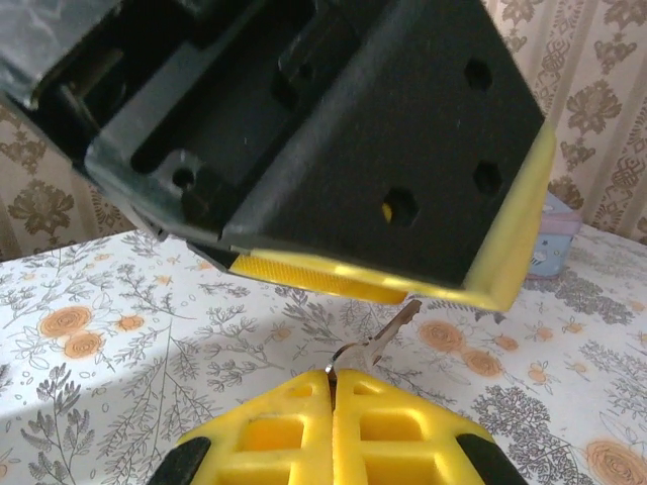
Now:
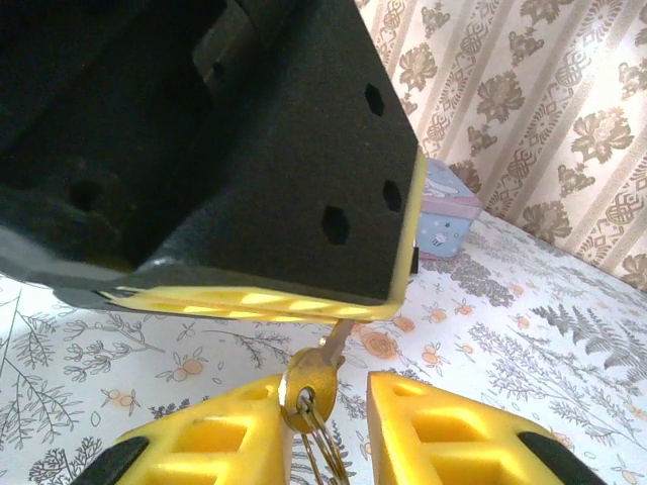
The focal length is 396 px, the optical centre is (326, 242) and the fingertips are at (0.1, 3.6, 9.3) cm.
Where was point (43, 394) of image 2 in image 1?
[194, 401]
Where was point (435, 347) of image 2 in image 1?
[542, 365]
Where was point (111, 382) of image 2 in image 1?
[243, 393]
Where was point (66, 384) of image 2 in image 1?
[209, 393]
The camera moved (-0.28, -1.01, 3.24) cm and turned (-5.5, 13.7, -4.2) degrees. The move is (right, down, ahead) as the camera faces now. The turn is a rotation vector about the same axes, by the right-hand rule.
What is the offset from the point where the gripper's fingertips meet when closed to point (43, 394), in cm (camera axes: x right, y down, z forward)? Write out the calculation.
In image 1: (194, 401)
Lens distortion: small
Without the rotation = (194, 401) rotated by (5.5, -13.7, 4.2) degrees = (73, 360)
Parallax in y = 360 - 394 = -34 px
Pixels from centre = 360 - 242 = 118 px
Depth = (focal length * move down - pixels from centre * move ahead) / parallax = (396 * (-1.01) - 118 * 3.24) / (-34) = (-399.96 - 382.32) / (-34) = -782.28 / (-34) = 23.0 cm
Right of the camera: about -16.7 cm
Down from the camera: about 9.0 cm
From the fingertips = (right, down, depth) - fingertips = (-16.7, 9.0, 23.0) - (0.1, 3.6, 9.3) = (-16.8, 5.4, 13.7) cm
Would the fingertips close on that exact spot? no
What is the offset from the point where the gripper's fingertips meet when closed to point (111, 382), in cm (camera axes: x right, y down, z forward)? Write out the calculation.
In image 1: (243, 393)
Lens distortion: small
Without the rotation = (243, 393) rotated by (5.5, -13.7, 4.2) degrees = (131, 351)
Parallax in y = 351 - 382 = -31 px
Pixels from centre = 351 - 242 = 109 px
Depth = (focal length * move down - pixels from centre * move ahead) / parallax = (396 * (-1.01) - 109 * 3.24) / (-31) = (-399.96 - 353.16) / (-31) = -753.12 / (-31) = 24.3 cm
Right of the camera: about -13.4 cm
Down from the camera: about 8.7 cm
From the fingertips = (right, down, depth) - fingertips = (-13.4, 8.7, 24.3) - (0.1, 3.6, 9.3) = (-13.5, 5.1, 15.0) cm
Would the fingertips close on that exact spot? no
